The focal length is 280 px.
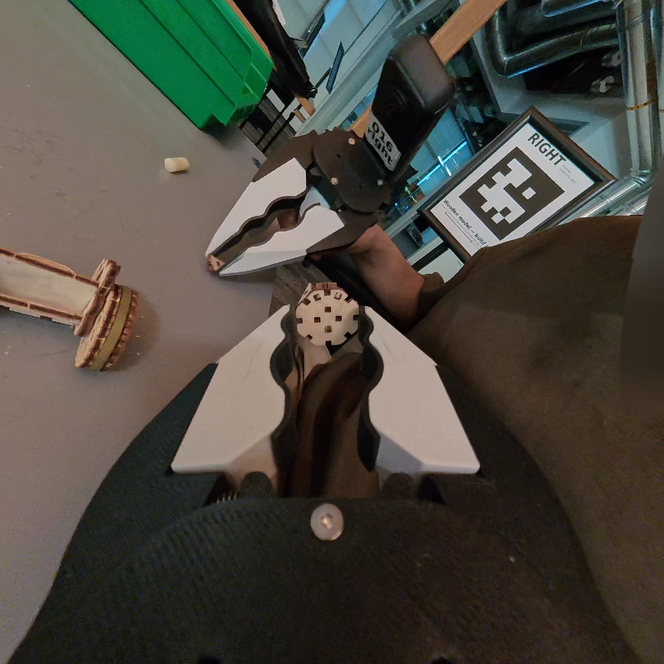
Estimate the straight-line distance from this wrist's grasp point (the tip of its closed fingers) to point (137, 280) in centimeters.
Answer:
10.8

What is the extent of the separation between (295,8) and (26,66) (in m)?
6.84

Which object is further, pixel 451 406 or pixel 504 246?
pixel 504 246

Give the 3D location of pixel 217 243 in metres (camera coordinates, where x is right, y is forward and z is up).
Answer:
(-0.079, 0.193, 0.061)

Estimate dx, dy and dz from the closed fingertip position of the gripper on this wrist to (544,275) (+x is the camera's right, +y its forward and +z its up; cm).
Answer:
(19.3, 10.1, 3.7)

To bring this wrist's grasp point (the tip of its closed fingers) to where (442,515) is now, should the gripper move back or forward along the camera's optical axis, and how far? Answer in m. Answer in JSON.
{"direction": "back", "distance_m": 0.101}

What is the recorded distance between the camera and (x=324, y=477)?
19.9 centimetres

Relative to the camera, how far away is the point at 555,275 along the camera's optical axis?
247 mm

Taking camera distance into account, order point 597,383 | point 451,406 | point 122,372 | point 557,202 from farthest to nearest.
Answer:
point 557,202, point 597,383, point 122,372, point 451,406

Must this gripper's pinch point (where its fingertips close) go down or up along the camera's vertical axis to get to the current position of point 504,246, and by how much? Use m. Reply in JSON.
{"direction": "up", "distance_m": 0.089}

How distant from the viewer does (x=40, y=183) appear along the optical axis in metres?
0.14

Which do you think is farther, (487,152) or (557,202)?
(487,152)

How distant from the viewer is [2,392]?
0.297ft

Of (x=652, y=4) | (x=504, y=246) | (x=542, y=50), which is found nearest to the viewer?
(x=504, y=246)

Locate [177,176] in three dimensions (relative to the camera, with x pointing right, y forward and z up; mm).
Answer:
(-134, 242, 135)

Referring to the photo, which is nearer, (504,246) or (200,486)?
(200,486)

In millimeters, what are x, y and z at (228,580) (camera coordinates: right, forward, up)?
(-16, 43, -39)

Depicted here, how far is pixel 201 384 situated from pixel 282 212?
0.21 meters

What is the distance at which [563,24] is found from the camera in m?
2.29

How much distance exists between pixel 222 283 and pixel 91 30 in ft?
0.98

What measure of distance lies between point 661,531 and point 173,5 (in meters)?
0.52

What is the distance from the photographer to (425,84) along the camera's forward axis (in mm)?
156

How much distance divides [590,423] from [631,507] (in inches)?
1.74

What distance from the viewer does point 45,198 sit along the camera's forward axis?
13.9 cm

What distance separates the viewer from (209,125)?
1.146 ft

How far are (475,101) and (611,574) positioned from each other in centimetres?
584.5

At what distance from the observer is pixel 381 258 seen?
0.35 metres
